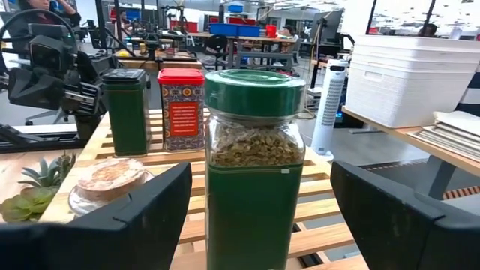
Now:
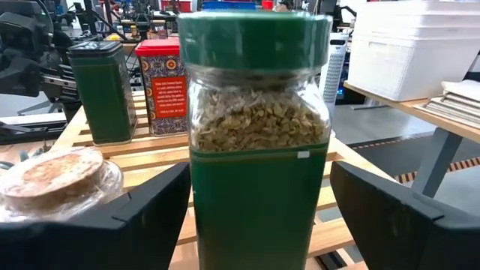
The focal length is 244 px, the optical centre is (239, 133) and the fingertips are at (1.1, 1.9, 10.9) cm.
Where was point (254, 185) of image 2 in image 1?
[255, 192]
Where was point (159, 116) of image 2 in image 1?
[173, 135]
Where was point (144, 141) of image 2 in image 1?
[158, 155]
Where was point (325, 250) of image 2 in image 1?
[307, 251]
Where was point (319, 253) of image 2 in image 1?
[302, 254]
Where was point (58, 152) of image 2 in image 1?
[110, 161]
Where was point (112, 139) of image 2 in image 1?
[131, 152]
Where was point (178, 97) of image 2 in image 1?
[190, 119]
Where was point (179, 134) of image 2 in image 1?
[189, 151]
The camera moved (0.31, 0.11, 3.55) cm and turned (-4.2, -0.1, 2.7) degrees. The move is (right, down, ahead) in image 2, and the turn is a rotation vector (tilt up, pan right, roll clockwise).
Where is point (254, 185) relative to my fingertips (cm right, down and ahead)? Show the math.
Match in image 1: (255, 192)
Lens distortion: small, but the point shifts too little to triangulate reliably
Depth by eye ~ 7.1 cm
Right of the camera = (x - centre x) * depth / focal length = (254 - 239) * 7.1 / 244 = 0.4 cm
Down from the camera = (y - centre y) * depth / focal length = (185 - 133) * 7.1 / 244 = 1.5 cm
Offset = (right, down, depth) - fingertips = (0.4, 1.5, 7.1) - (1.1, 1.9, 10.9) = (-0.7, -0.4, -3.8) cm
If I closed now, would that point be between the fingertips? maybe
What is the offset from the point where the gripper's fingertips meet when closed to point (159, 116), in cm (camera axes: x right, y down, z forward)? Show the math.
Match in image 1: (173, 135)
Lens distortion: small
With the camera's turn undone = (173, 135) rotated by (4.2, 0.1, -2.7) degrees = (173, 120)
Disparity in x = 173 - 159 = 14 px
Pixels from centre = 173 - 239 = -66 px
Depth = (focal length * move right - pixels from centre * move ahead) / disparity = (244 * 0.31 - (-66) * 3.55) / 14 = (75.64 - (-234.3)) / 14 = 309.94 / 14 = 22.1 cm
Right of the camera = (x - centre x) * depth / focal length = (159 - 239) * 22.1 / 244 = -7.2 cm
Down from the camera = (y - centre y) * depth / focal length = (116 - 133) * 22.1 / 244 = -1.5 cm
Offset = (right, down, depth) - fingertips = (-7.2, -1.5, 22.1) - (1.1, 1.9, 10.9) = (-8.3, -3.4, 11.2) cm
If I closed now, would that point be between the fingertips? no
